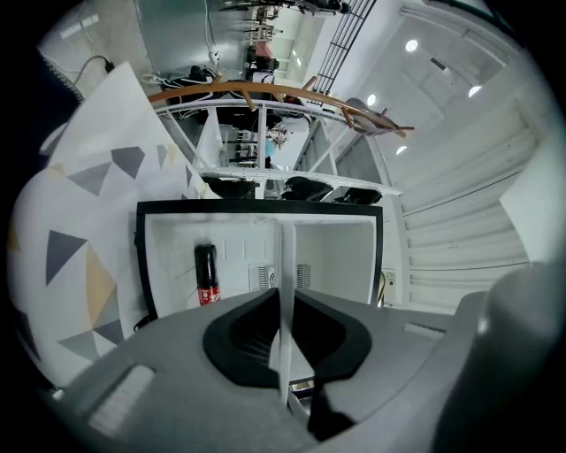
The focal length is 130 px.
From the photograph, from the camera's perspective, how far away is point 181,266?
0.256m

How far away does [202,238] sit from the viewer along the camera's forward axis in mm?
355

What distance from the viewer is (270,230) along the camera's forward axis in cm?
40.2

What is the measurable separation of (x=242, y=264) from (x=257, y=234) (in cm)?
10.8

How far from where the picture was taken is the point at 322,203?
8.53 inches

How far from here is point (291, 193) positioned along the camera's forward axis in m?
0.727

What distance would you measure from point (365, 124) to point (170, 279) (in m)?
0.842

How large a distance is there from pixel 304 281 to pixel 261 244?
7.70 inches

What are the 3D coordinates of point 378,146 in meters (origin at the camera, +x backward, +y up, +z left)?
(-0.865, 0.641, -0.787)

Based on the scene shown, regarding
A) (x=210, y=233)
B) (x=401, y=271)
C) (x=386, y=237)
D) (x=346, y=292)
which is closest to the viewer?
(x=346, y=292)

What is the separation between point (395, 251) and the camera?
145.4cm

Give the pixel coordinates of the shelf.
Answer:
[286, 284]

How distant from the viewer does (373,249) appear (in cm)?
23.9

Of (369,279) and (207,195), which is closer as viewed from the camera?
(369,279)

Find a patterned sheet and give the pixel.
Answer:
(80, 231)

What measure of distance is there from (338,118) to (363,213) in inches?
40.12

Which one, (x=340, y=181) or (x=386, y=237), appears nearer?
(x=340, y=181)

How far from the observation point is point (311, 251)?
432 millimetres

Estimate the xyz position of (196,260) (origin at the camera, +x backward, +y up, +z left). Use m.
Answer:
(-0.317, -0.097, 0.229)
